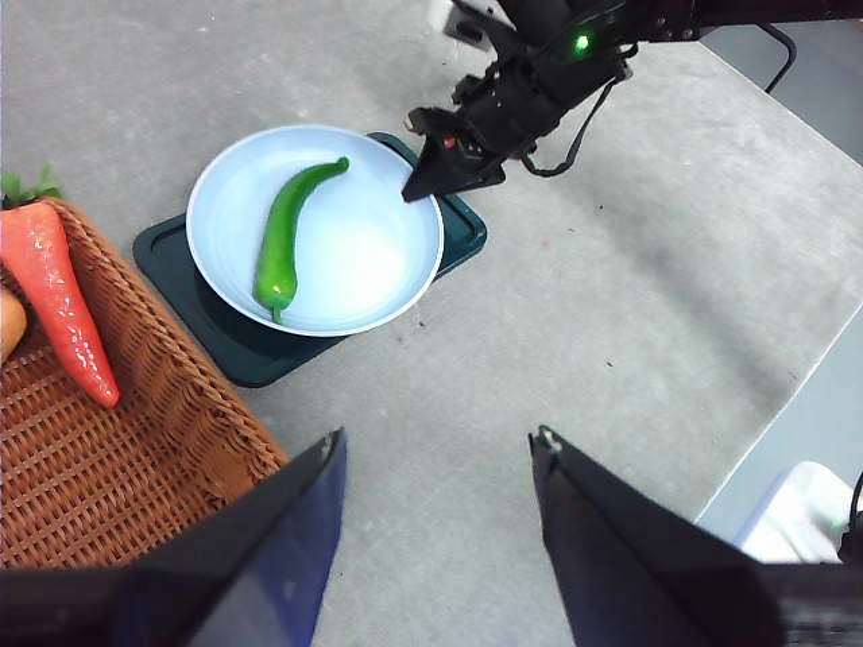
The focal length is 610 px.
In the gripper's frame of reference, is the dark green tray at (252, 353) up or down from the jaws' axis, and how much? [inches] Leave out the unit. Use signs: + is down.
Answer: +4.2
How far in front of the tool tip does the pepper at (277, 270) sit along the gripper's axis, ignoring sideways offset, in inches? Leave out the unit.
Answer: 13.3
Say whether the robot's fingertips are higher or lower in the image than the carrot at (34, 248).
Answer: Lower
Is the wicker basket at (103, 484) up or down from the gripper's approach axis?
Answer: down
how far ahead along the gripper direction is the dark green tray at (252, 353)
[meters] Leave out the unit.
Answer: 0.310
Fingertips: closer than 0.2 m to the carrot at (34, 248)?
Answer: Nope
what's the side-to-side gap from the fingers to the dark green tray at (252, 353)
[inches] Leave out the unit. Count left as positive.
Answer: +5.5
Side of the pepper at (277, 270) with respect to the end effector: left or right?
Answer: left
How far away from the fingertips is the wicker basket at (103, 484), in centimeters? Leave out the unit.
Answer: 33.2
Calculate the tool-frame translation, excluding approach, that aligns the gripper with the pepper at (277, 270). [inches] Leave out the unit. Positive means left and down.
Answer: (+4.9, +2.0)
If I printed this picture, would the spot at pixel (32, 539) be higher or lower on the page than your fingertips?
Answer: Lower
